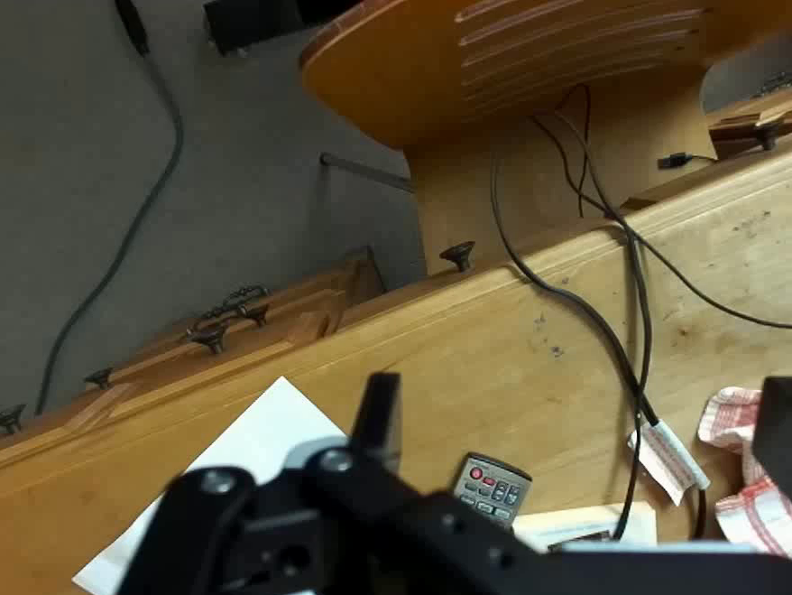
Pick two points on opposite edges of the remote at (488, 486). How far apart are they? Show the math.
Actual size ≈ 5.1 cm
Edges: (460, 472), (522, 503)
Apparent size = √((522 - 460)² + (503 - 472)²) = 69 px
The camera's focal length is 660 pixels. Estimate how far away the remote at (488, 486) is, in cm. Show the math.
Depth = focal length × actual size / apparent size = 660 × 5.1 / 69 = 48.8 cm
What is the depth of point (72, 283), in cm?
114.6
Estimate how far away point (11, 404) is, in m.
1.187
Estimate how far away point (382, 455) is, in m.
0.126
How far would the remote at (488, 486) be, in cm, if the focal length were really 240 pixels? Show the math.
Depth = focal length × actual size / apparent size = 240 × 5.1 / 69 = 17.7 cm
